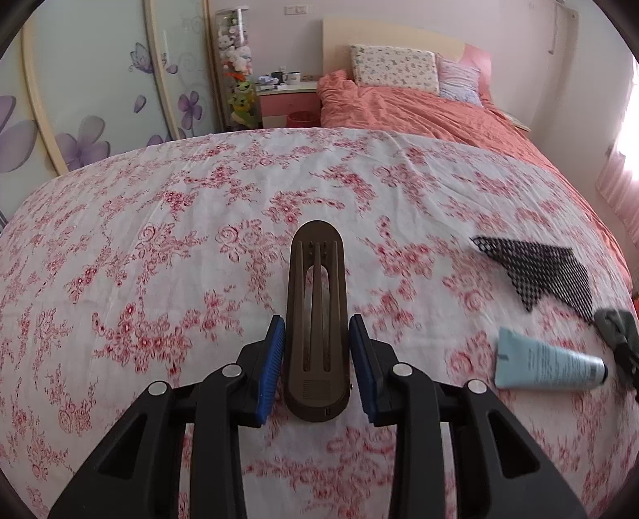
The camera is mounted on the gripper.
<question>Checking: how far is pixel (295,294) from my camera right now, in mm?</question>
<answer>That's 122 millimetres.</answer>
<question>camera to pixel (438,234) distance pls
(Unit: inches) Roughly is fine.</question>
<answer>The camera is 7 inches from pixel (438,234).</answer>
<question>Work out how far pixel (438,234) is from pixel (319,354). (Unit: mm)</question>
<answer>Around 130 millimetres.</answer>
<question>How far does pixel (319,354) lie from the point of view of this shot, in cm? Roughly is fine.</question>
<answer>Approximately 10 centimetres.</answer>
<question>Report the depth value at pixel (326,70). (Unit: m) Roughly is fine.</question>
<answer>About 1.53 metres from the camera.</answer>
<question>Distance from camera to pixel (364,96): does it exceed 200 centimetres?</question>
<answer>No</answer>
